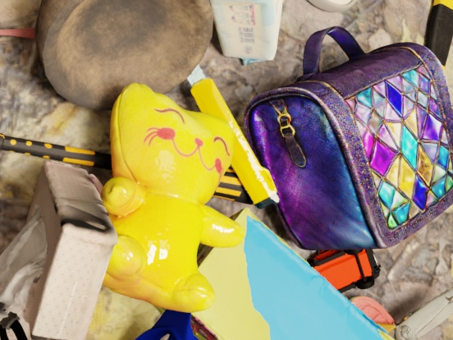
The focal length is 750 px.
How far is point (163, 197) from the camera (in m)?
0.626
